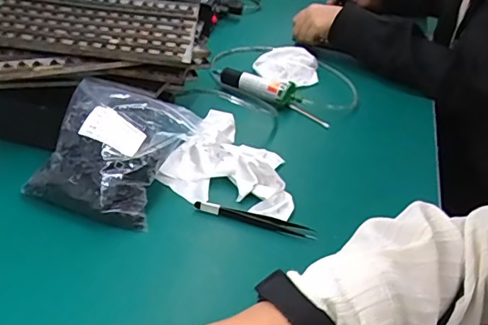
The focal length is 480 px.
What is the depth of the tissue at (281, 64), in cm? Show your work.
Opposite edges: (252, 64), (318, 80)
Real size parallel to the image plane ≈ 10.8 cm
Apparent size = sqrt((318 - 252)^2 + (80 - 64)^2) = 68 px
Depth = focal length * real size / apparent size = 480 * 10.8 / 68 = 76.2 cm
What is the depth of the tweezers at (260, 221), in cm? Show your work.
Opposite edges: (194, 203), (313, 235)
Real size parallel to the image plane ≈ 12.7 cm
Apparent size = sqrt((313 - 194)^2 + (235 - 203)^2) = 123 px
Depth = focal length * real size / apparent size = 480 * 12.7 / 123 = 49.6 cm
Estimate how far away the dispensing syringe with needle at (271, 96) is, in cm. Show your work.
Opposite edges: (219, 78), (329, 125)
Real size parallel to the image plane ≈ 17.2 cm
Apparent size = sqrt((329 - 219)^2 + (125 - 78)^2) = 120 px
Depth = focal length * real size / apparent size = 480 * 17.2 / 120 = 68.8 cm
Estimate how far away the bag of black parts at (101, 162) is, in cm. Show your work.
Opposite edges: (144, 91), (79, 214)
Real size parallel to the image plane ≈ 14.8 cm
Apparent size = sqrt((144 - 79)^2 + (214 - 91)^2) = 139 px
Depth = focal length * real size / apparent size = 480 * 14.8 / 139 = 51.1 cm
